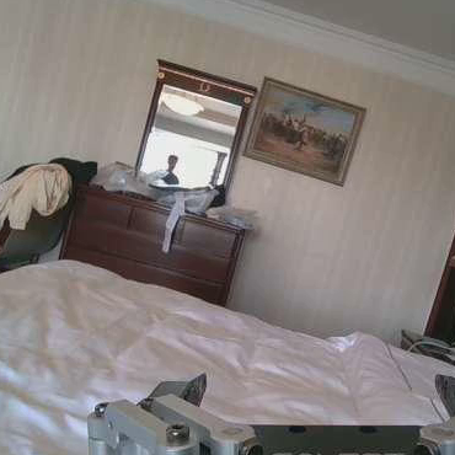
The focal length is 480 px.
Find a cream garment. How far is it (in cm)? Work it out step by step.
Position in the image: (39, 188)
Opposite edges: (20, 174), (43, 215)
Apparent size = √((43 - 20)² + (215 - 174)²) = 47 px
Physical size ≈ 29.7 cm
Distance from the camera = focal length × physical size / apparent size = 480 × 29.7 / 47 = 303.3 cm
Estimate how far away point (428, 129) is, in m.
3.756
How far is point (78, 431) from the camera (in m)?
0.699
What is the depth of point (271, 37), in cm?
363.2
